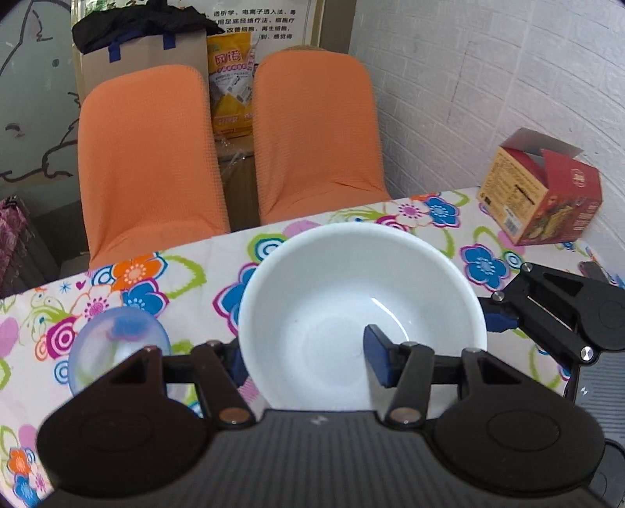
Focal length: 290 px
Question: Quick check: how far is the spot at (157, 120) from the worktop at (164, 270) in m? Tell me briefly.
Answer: About 0.442 m.

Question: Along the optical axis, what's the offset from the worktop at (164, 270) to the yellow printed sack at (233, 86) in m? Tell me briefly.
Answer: 0.546 m.

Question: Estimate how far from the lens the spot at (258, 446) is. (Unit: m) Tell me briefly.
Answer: The camera is 0.049 m from the spot at (258, 446).

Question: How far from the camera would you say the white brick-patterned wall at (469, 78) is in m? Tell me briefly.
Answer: I'd estimate 0.567 m.

